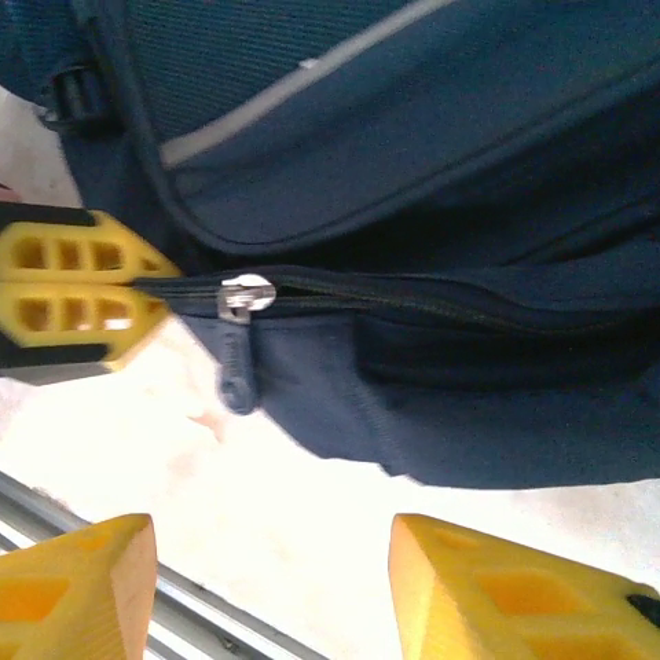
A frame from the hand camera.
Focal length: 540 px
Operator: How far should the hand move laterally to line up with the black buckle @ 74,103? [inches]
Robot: 3.3 in left, roughly.
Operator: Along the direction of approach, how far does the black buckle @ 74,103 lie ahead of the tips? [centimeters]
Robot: 18.4 cm.
